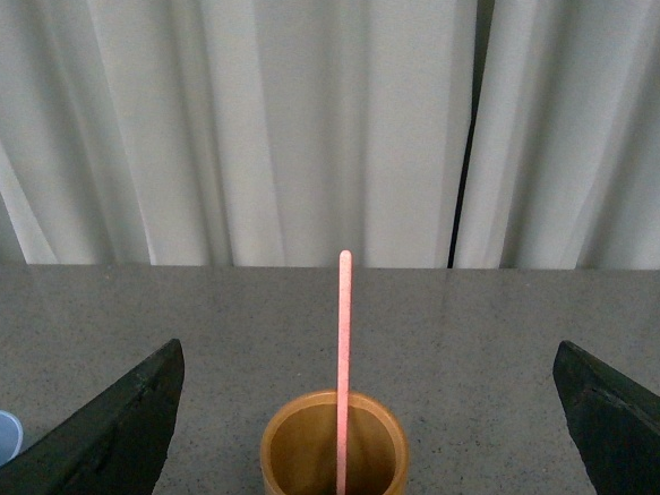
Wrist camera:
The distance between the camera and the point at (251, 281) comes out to 630 millimeters.
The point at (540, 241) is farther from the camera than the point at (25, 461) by 583 millimeters.
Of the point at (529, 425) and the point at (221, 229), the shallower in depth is the point at (529, 425).
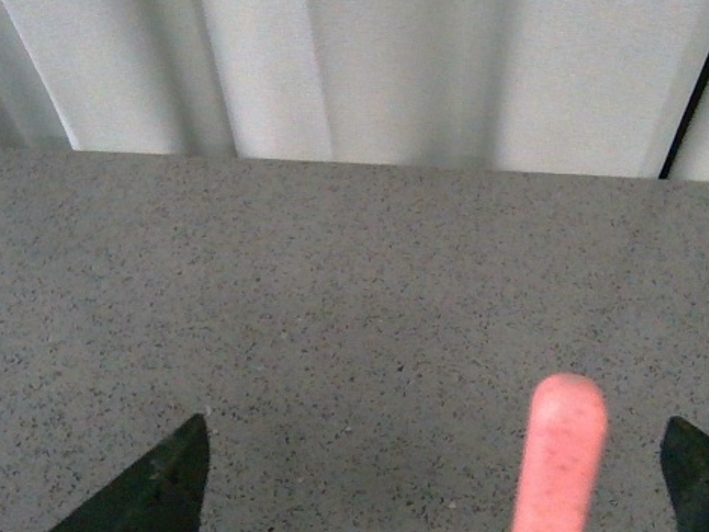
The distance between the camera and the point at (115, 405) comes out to 303 millimeters.
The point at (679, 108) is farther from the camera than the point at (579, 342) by 70 millimeters.
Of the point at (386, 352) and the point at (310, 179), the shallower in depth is the point at (386, 352).
